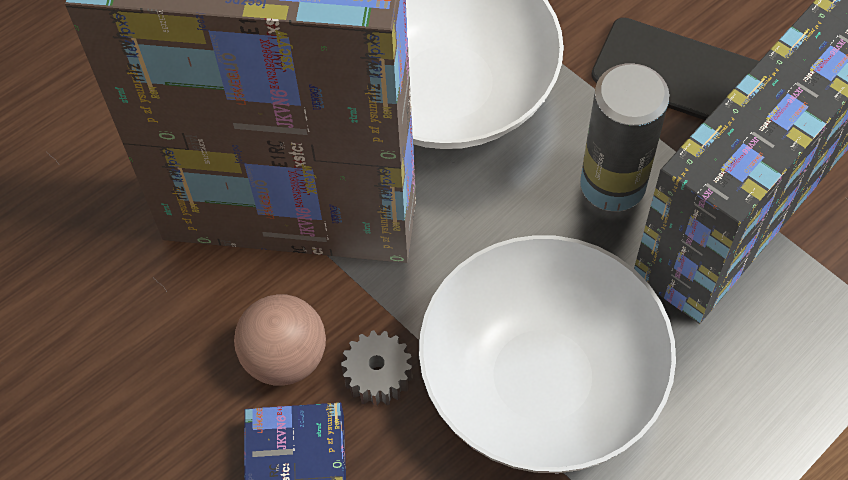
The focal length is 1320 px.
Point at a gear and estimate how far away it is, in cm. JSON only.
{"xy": [372, 358], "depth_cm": 97.5}
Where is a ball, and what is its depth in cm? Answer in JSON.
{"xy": [280, 339], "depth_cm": 93.5}
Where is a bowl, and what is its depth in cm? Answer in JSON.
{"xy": [547, 353], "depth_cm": 99.0}
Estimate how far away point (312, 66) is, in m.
0.809
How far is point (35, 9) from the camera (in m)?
1.157
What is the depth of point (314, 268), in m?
1.032
